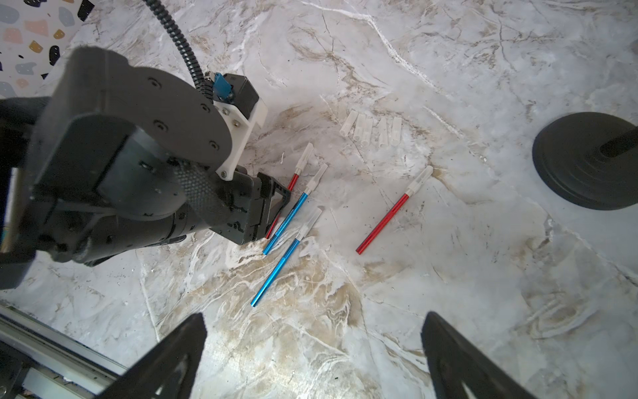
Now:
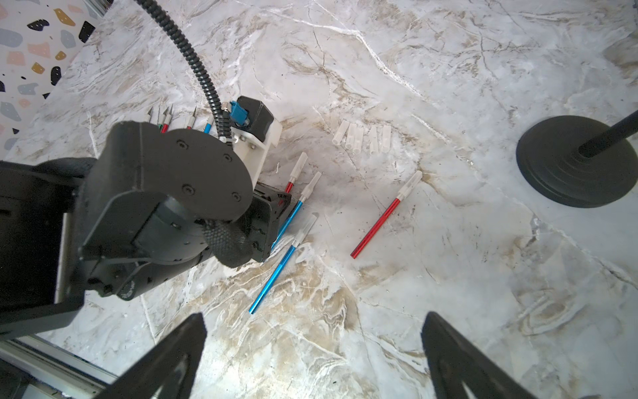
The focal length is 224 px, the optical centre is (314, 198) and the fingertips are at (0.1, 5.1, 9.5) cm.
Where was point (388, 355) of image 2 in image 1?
[391, 353]
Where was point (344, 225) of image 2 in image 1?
[350, 220]
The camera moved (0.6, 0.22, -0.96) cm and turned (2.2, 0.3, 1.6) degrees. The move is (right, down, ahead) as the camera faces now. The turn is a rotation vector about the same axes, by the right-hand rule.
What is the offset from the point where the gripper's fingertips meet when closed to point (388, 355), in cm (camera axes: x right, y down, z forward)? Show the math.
Same point in image 1: (391, 353)
Lens distortion: small
Without the rotation = (391, 353) rotated by (-2.2, -0.3, -1.6) degrees = (396, 363)
Shift in x = 396 - 388 = 8 px, too small to triangulate
Estimated depth: about 24.8 cm
Right of the camera: about 8.3 cm
Down from the camera: about 16.3 cm
From the fingertips = (right, down, depth) - fingertips = (8.3, 16.3, 24.8) - (0.1, 5.1, 9.5) = (8.2, 11.2, 15.3) cm
If I closed now, would that point be between the fingertips? no
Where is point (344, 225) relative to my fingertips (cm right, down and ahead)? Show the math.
Same point in image 1: (350, 220)
Lens distortion: small
Without the rotation = (350, 220) rotated by (-2.2, -0.3, -1.6) degrees = (350, 228)
Shift in x = 350 - 344 = 6 px, too small to triangulate
Estimated depth: about 30.4 cm
Right of the camera: about 4.1 cm
Down from the camera: about 3.5 cm
From the fingertips = (right, down, depth) - fingertips = (4.1, 3.5, 30.4) - (0.1, 5.1, 9.5) = (4.0, -1.6, 20.9) cm
If I closed now, would that point be between the fingertips? no
